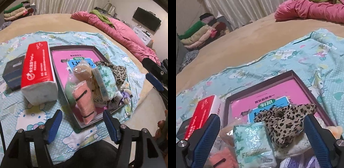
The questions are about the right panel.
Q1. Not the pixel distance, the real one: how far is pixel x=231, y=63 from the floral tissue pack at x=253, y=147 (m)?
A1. 0.626 m

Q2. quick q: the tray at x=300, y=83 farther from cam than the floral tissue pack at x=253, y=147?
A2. Yep

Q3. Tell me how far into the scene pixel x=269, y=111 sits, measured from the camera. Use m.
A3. 0.239 m

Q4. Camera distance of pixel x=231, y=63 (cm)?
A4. 74.6 cm

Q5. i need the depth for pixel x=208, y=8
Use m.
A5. 2.330 m

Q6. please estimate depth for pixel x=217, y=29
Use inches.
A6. 84.4 in

